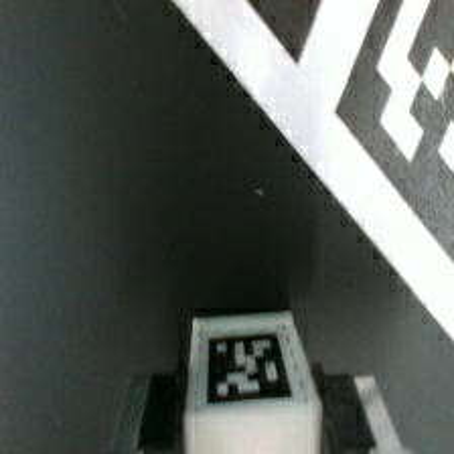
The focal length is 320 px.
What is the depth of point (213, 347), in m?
0.08
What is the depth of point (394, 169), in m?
0.10
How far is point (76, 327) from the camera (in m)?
0.10
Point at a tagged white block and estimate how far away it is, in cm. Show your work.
Pixel: (252, 388)
Edges: (189, 383), (313, 383)
Size in the image = 313 - 189 = 124 px
Actual size ~ 2.8 cm
Depth = focal length * actual size / size in the image = 320 * 2.8 / 124 = 7.2 cm
